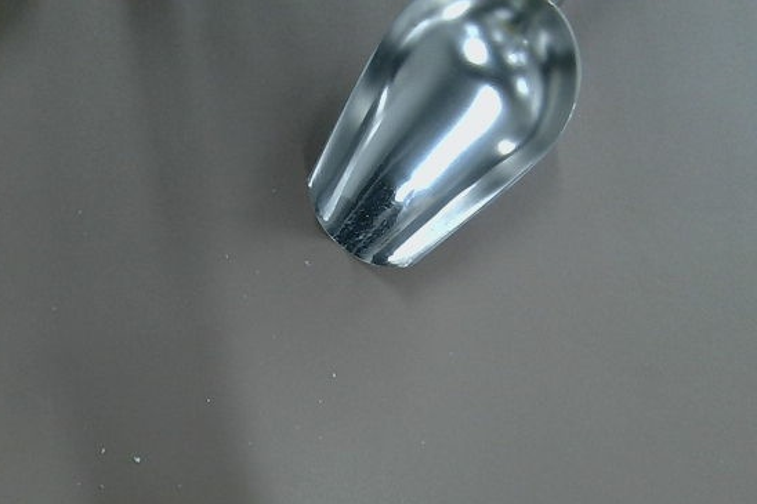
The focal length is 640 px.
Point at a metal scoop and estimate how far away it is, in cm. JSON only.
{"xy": [463, 95], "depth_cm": 32.4}
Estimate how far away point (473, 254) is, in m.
0.352
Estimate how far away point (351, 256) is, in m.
0.352
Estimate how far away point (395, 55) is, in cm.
31.8
